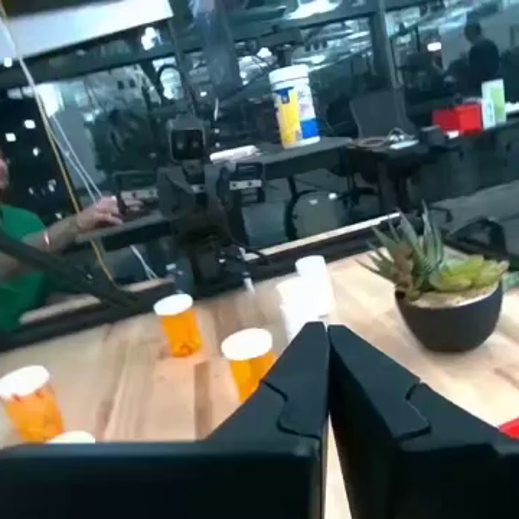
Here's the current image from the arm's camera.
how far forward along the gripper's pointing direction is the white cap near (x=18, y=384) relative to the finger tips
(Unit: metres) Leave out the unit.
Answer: 0.276
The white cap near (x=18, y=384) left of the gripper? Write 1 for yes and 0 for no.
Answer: 1
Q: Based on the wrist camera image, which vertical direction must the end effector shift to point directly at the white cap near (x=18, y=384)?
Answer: down
